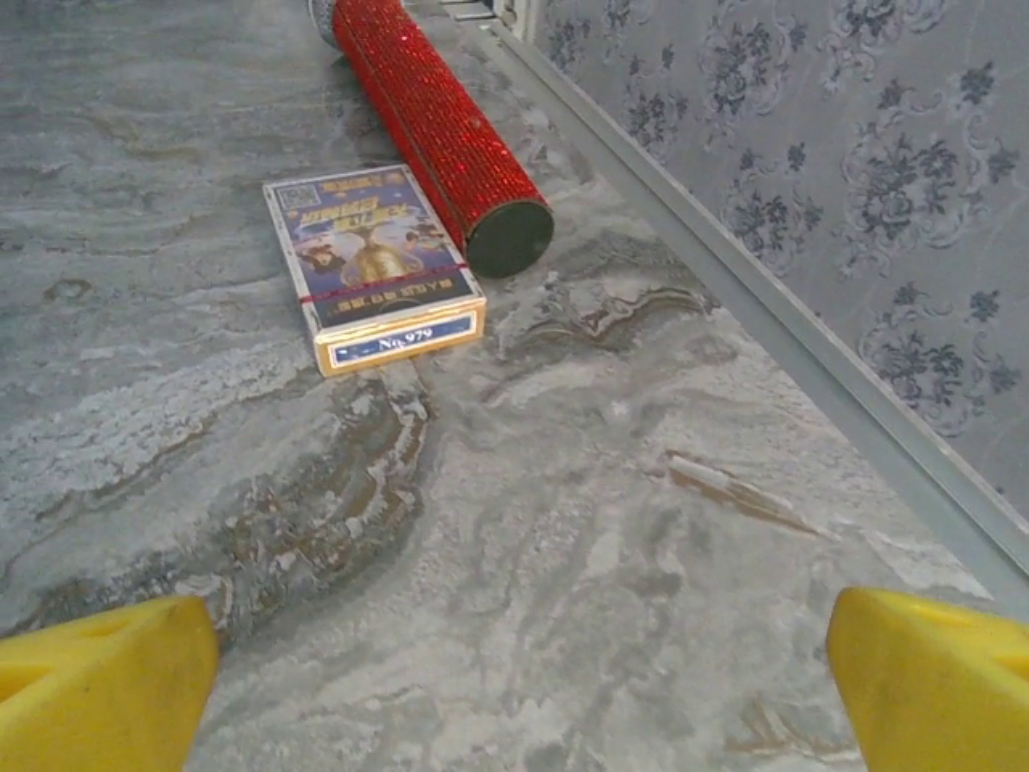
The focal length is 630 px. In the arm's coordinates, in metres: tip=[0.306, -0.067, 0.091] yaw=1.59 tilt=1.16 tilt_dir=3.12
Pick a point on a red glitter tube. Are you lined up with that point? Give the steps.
Red glitter tube: pixel (484, 197)
Where the gripper would land if it went straight down: (497, 740)
Offset right in the picture ≈ -0.009 m
Offset up in the picture ≈ 0.166 m
Picture right, in the arm's axes = (cos(yaw), sin(yaw)) = (cos(1.59), sin(1.59)) = (-0.019, 1.000)
Picture up, in the arm's axes = (-sin(yaw), cos(yaw)) = (-1.000, -0.019)
Move = offset right × picture right + offset up × picture up = -0.009 × (-0.019, 1.000) + 0.166 × (-1.000, -0.019) = (-0.166, -0.012) m
Goal = tip + move = (0.306, -0.067) + (-0.166, -0.012) = (0.140, -0.079) m
Distance to move = √((-0.166)² + (-0.012)²) = 0.166 m
Lined up (within 0.02 m)? 0.166 ≥ 0.02, so no
